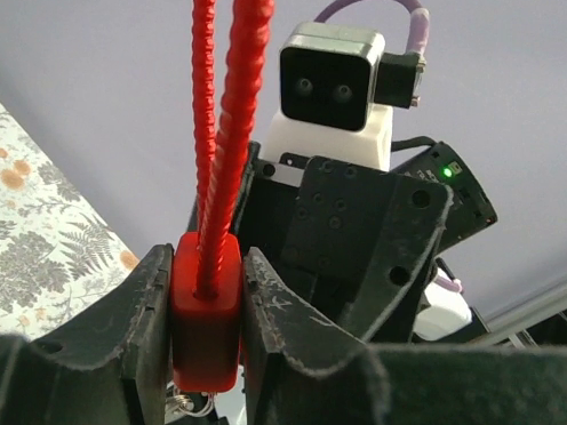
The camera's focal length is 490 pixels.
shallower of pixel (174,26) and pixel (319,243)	pixel (319,243)
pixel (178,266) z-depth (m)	0.124
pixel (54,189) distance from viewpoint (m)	0.784
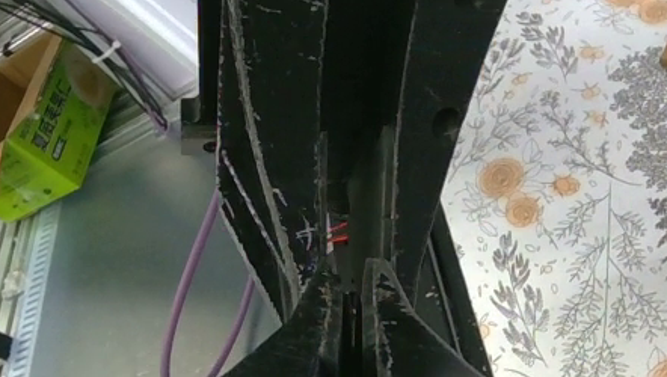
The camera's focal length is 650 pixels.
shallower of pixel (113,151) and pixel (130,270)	pixel (130,270)
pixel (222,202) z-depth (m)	0.207
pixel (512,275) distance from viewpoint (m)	0.491
